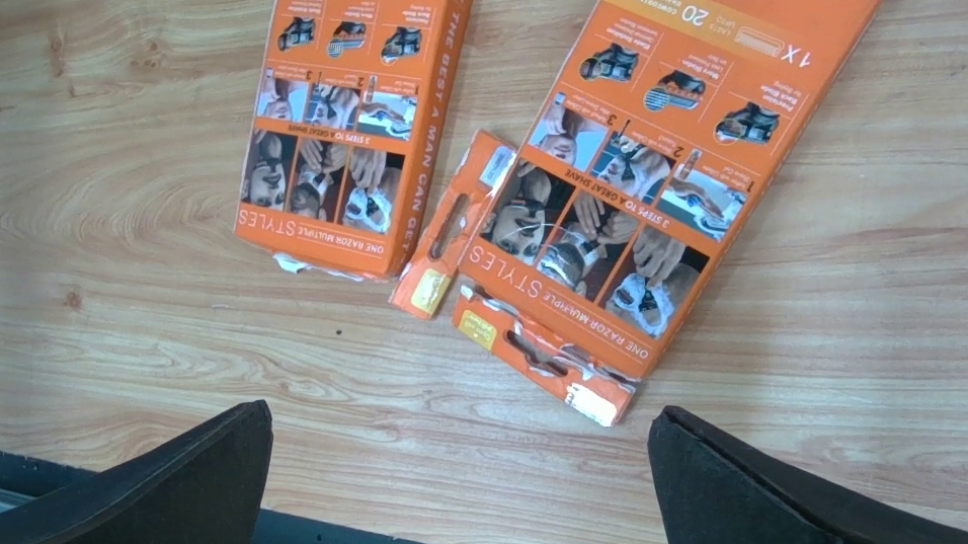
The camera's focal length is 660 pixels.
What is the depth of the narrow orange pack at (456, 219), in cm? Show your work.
Physical span ≈ 9.7 cm
Endpoints: (409, 313), (499, 138)
Span in the image = √((499 − 409)² + (313 − 138)²) = 197 px
Depth = focal length × physical span ÷ span in the image = 660 × 9.7 ÷ 197 = 32.5 cm
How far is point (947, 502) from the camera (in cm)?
25.5
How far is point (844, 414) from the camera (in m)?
0.268
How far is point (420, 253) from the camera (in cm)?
33.1
